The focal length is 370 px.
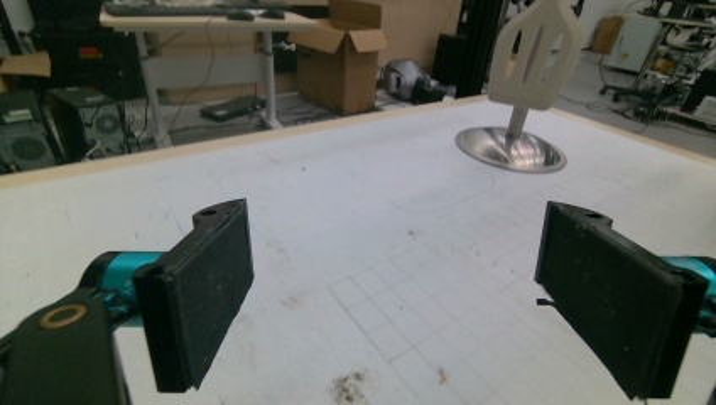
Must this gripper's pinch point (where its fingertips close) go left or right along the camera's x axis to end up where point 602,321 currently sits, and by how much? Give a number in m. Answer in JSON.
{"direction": "right", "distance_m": 0.041}

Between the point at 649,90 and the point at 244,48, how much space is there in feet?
10.79

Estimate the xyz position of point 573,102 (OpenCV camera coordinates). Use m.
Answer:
(1.810, -0.845, 3.064)

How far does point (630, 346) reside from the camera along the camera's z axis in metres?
0.07

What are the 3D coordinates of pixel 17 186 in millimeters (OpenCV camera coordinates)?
(-323, -15, 346)

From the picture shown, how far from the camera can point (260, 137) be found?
48.5 cm

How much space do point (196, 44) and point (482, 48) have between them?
1.51m

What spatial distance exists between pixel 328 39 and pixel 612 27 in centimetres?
416.3

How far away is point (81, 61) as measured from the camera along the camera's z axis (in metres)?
2.00

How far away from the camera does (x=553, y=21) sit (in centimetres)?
41.4

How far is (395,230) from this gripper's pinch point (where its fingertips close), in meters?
0.22

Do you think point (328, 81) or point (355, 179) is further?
point (328, 81)

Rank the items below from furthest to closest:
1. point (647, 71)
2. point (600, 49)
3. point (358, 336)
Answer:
1. point (600, 49)
2. point (647, 71)
3. point (358, 336)

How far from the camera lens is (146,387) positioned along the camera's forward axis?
196 millimetres

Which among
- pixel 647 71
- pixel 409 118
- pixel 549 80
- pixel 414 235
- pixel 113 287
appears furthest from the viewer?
pixel 647 71

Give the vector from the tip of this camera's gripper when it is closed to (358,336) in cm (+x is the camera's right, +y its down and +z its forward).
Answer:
(-0.9, 7.8, 12.0)

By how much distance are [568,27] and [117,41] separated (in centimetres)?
237.2

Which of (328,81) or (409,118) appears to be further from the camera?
(328,81)

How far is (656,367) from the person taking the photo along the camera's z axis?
0.206ft

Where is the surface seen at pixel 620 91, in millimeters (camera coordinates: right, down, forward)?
(2287, -964, 3167)

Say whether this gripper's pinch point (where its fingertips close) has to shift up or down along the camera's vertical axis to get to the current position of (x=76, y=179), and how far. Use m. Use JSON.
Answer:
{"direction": "up", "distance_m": 0.030}

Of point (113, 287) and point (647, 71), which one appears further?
point (647, 71)

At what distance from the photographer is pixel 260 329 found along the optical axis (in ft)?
0.76

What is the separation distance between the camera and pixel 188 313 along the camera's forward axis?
67 millimetres

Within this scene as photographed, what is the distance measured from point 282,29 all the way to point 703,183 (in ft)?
4.76

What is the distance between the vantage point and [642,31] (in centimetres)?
371.2

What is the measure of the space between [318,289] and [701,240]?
37.6 centimetres
